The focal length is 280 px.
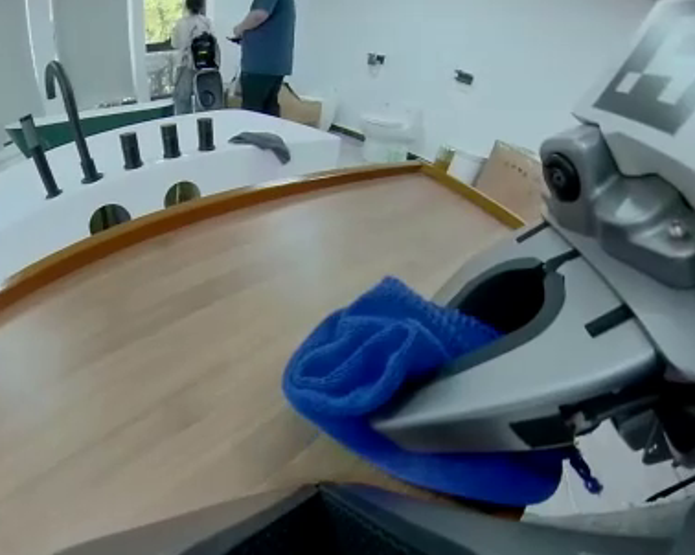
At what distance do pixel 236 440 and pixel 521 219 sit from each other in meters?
0.409

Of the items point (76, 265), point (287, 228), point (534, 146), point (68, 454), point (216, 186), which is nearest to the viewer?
point (68, 454)

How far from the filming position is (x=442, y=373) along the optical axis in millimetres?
94

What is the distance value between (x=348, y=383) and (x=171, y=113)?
2655 millimetres

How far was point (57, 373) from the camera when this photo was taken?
0.098 m

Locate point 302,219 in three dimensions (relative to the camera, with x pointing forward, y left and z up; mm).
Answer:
(250, 39, 52)

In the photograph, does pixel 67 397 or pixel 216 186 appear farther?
pixel 216 186

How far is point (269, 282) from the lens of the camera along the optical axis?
0.184 meters

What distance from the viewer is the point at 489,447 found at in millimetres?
80

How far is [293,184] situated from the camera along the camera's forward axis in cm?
27.4

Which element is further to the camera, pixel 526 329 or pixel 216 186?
pixel 216 186

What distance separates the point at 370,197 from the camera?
314 millimetres

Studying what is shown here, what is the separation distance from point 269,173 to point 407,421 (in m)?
0.907

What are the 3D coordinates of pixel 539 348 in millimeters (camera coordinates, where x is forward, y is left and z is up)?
(73, -57, -18)

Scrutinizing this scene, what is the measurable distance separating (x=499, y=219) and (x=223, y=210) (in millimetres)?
342

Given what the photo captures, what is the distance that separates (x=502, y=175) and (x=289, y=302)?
2.461m

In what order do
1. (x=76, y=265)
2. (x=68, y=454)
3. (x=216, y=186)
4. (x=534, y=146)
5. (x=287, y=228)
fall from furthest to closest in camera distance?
(x=534, y=146)
(x=216, y=186)
(x=287, y=228)
(x=76, y=265)
(x=68, y=454)

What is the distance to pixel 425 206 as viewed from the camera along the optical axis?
1.102ft

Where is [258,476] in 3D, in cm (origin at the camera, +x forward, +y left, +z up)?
(9.5, 3.8, -8.5)

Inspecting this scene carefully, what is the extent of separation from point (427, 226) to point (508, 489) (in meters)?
0.252

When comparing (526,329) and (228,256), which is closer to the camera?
(526,329)

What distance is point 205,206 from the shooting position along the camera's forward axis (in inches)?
8.36

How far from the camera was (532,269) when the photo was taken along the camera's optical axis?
104 millimetres
